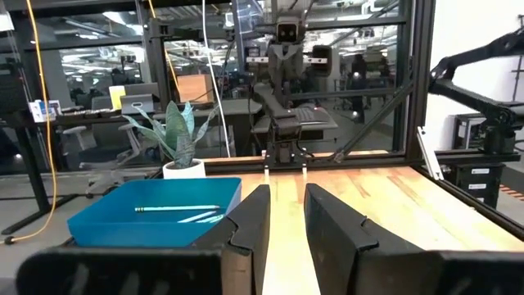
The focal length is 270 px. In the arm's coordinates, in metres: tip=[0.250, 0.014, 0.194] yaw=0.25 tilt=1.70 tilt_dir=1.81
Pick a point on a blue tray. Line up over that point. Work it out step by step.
Blue tray: pixel (108, 225)
Where the gripper would land: below the image
Offset right in the image ≈ -0.257 m
Offset up in the image ≈ 0.262 m
Image right, in the arm's axes = (cos(yaw), sin(yaw)) = (cos(0.25), sin(0.25)) = (0.969, 0.247)
Image up, in the arm's axes = (-sin(yaw), cos(yaw)) = (-0.247, 0.969)
Move = offset right · image right + offset up · image up = -0.257 · (0.969, 0.247) + 0.262 · (-0.247, 0.969) = (-0.314, 0.190) m
Goal = tip + move = (0.250, 0.014) + (-0.314, 0.190) = (-0.064, 0.204) m
Distance to move = √((-0.314)² + 0.190²) = 0.367 m
Lined up to begin with (within 0.02 m)? 0.367 ≥ 0.02, so no
